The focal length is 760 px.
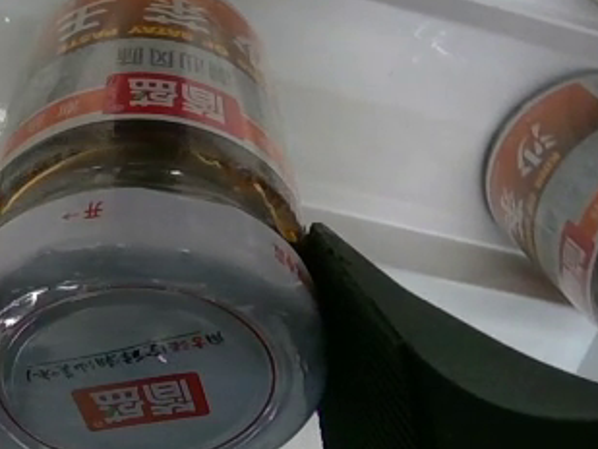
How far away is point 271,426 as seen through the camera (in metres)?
0.124

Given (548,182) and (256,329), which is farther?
(548,182)

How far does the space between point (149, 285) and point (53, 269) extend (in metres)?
0.013

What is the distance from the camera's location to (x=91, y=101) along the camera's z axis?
0.421ft

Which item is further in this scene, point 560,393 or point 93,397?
point 93,397

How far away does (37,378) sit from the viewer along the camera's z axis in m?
0.109

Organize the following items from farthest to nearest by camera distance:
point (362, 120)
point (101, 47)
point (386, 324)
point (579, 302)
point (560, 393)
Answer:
point (362, 120) → point (579, 302) → point (101, 47) → point (386, 324) → point (560, 393)

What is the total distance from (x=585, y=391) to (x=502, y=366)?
0.035 feet

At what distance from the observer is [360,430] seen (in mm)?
107

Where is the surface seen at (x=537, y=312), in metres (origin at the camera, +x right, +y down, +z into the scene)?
(0.083, 0.031, 0.289)

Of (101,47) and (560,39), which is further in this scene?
(560,39)

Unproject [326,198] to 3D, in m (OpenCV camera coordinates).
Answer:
(0.008, -0.009, 0.252)

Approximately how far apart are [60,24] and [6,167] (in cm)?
5.8

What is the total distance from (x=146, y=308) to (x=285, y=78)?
14.0 cm

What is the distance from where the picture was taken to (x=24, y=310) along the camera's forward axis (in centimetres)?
10.1

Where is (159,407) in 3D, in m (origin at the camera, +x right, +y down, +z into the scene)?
(-0.022, 0.028, 0.118)

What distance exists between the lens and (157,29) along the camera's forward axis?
0.503 feet

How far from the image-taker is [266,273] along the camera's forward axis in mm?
109

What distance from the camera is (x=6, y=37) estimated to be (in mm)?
208

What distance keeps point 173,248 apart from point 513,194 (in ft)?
0.516

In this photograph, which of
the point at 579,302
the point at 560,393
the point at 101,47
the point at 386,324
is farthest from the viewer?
the point at 579,302

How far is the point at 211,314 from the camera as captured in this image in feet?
0.351

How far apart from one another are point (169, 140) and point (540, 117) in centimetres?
14.9
